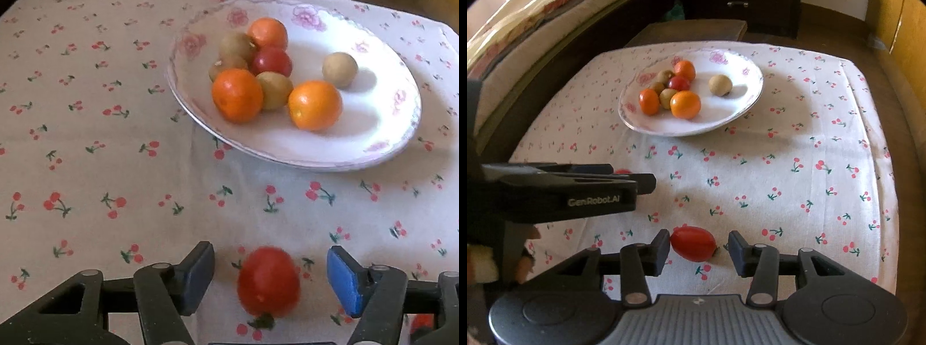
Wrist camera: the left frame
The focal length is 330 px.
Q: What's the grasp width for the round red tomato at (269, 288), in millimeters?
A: Looks like 29 mm.
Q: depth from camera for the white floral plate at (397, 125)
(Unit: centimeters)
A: The white floral plate at (397, 125) sits about 21.5 cm away.
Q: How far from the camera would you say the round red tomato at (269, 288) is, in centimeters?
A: Around 14.0 cm.
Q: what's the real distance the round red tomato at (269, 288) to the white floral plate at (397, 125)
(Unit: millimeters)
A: Roughly 144 mm.
